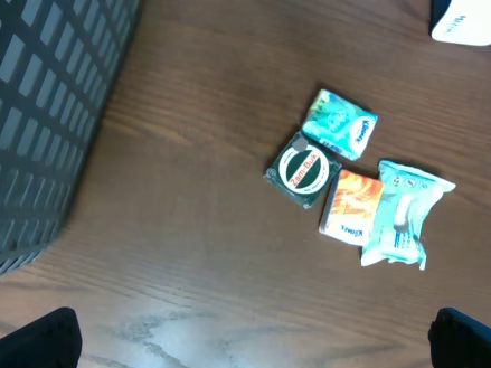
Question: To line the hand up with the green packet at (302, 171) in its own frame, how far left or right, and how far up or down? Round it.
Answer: Right: 6 cm and down: 7 cm

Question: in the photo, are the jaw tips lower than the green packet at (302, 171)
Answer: Yes

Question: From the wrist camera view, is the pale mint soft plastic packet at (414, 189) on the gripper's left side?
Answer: No

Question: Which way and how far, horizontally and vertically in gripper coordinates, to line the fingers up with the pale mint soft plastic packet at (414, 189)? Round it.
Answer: Right: 18 cm and down: 9 cm

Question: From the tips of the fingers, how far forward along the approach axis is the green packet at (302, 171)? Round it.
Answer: 30 cm

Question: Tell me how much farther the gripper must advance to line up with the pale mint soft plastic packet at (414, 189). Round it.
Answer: 30 cm

